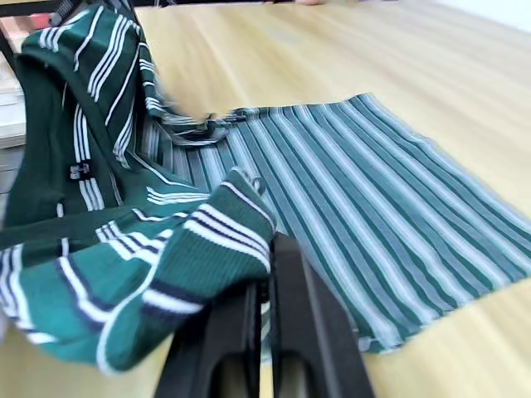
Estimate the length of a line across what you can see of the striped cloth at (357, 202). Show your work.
Physical span: about 30.0 cm
Endpoints: (259, 109), (465, 304)
Span in the image = sqrt((465 - 259)^2 + (304 - 109)^2) = 284 px
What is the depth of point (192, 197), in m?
0.212
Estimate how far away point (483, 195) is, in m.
0.236
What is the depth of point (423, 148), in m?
0.285
